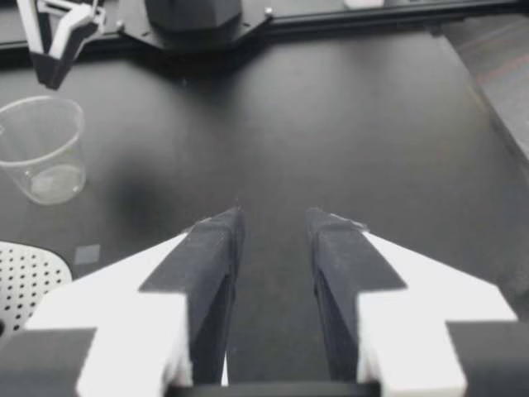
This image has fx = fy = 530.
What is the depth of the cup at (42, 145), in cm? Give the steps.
True size: about 10.0 cm
Edge pixels: (42, 96), (42, 203)
Apparent size = 203 - 96 = 107 px
Depth = focal length * true size / apparent size = 530 * 10.0 / 107 = 49.5 cm
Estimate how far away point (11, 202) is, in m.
0.489
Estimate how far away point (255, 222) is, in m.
0.469
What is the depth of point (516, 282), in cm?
42.7
